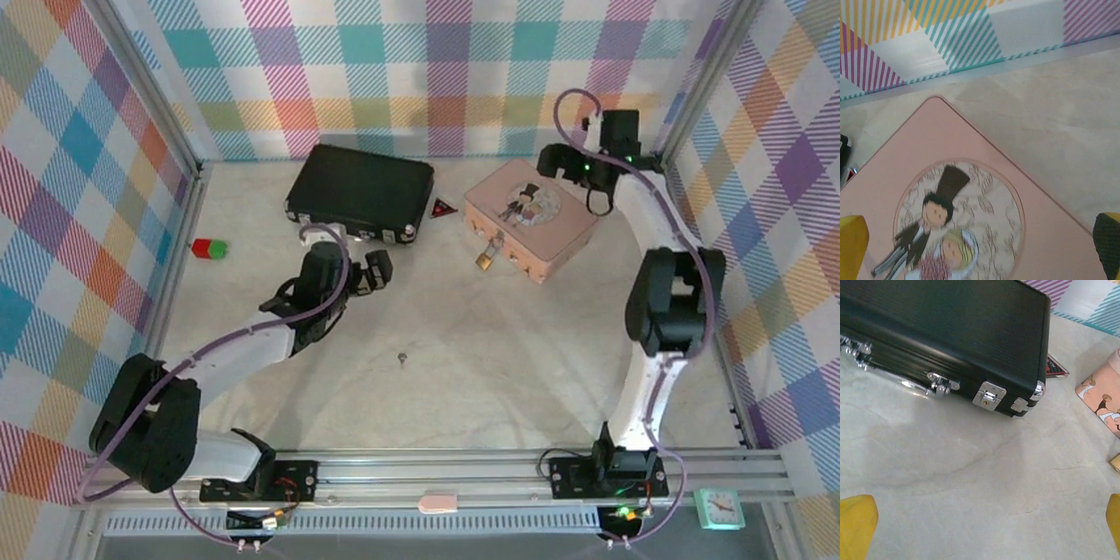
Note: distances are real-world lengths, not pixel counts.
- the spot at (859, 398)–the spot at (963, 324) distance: 13.2 cm.
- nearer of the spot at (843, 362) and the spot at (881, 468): The spot at (881, 468).
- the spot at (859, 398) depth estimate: 24.0 cm.
